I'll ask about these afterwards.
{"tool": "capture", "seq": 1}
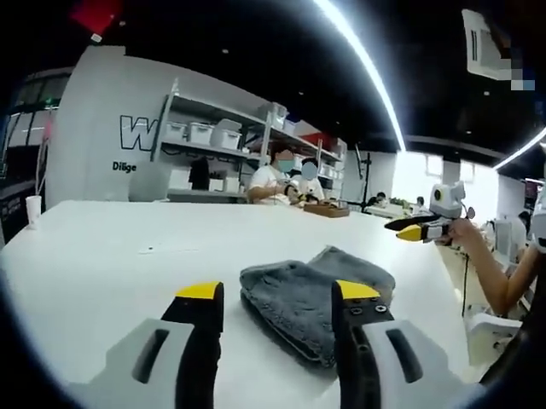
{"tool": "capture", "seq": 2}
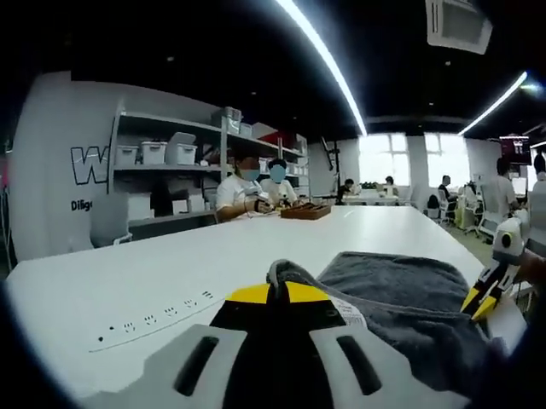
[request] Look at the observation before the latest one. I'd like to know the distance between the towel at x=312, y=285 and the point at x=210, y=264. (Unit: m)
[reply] The point at x=210, y=264 lies at a distance from the towel at x=312, y=285 of about 0.21 m.
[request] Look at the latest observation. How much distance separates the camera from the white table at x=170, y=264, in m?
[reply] From where the picture was taken, the white table at x=170, y=264 is about 0.42 m away.
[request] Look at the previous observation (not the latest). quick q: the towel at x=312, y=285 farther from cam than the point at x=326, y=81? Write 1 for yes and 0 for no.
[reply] 0
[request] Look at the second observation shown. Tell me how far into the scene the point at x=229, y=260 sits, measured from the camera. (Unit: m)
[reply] The camera depth at the point at x=229, y=260 is 0.47 m.
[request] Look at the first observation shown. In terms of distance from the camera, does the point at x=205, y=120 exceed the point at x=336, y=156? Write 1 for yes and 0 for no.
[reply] 0
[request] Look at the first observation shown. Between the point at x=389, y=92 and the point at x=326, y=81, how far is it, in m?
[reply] From the point at x=326, y=81 to the point at x=389, y=92 it is 1.26 m.
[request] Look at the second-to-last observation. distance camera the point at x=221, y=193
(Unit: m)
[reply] The distance from the camera to the point at x=221, y=193 is 2.31 m.
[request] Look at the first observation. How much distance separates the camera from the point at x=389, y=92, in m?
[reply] The distance from the camera to the point at x=389, y=92 is 2.41 m.
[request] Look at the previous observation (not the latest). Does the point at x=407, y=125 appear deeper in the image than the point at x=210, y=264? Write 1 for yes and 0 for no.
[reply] 1
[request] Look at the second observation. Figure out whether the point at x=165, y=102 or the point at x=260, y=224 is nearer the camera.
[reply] Between the point at x=260, y=224 and the point at x=165, y=102, the one that comes first in depth is the point at x=260, y=224.
